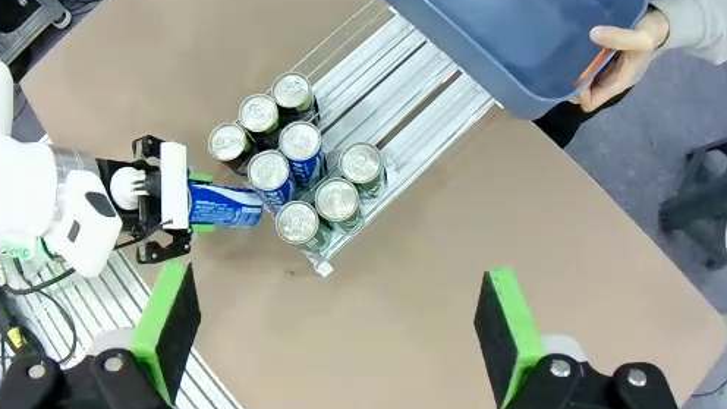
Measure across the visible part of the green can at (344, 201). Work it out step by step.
True size: about 5.0 cm
Endpoints: (320, 214), (358, 195)
Size in the image = sqrt((358 - 320)^2 + (214 - 195)^2) = 42 px
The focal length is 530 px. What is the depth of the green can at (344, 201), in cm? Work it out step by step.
Distance = focal length * true size / size in the image = 530 * 5.0 / 42 = 63.1 cm
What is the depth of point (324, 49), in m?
0.84
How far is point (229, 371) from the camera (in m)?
0.70
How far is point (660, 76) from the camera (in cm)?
165.9
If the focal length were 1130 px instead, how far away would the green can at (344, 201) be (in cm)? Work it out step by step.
Distance = focal length * true size / size in the image = 1130 * 5.0 / 42 = 134.5 cm
